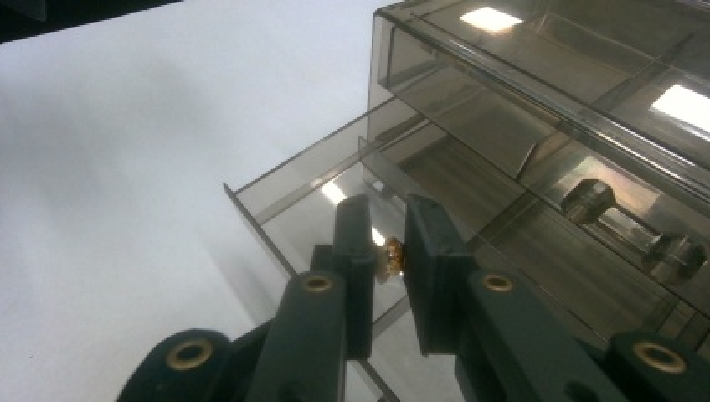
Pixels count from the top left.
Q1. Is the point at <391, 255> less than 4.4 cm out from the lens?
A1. No.

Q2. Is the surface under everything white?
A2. Yes, the surface is white.

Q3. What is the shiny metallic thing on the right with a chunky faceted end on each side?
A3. A dumbbell-shaped object

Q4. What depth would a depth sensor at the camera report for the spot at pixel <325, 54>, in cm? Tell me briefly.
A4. Roughly 33.0 cm from the viewpoint.

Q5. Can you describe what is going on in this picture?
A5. A dark two-fingered gripper reaches toward a see-through plastic organiser with an open drawer, resting on a white surface. A small shiny gold-coloured item shows between the fingertips, and a metallic dumbbell-shaped object is visible on the right.

